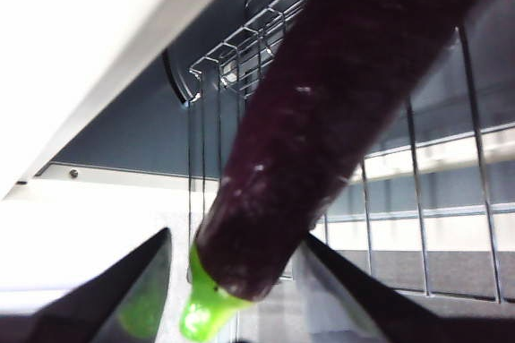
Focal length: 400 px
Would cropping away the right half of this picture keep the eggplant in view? No.
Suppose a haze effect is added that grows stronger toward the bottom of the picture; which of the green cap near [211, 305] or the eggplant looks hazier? The green cap.
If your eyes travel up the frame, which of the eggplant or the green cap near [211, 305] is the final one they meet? The eggplant.
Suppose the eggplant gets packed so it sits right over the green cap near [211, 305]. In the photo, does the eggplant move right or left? Left.
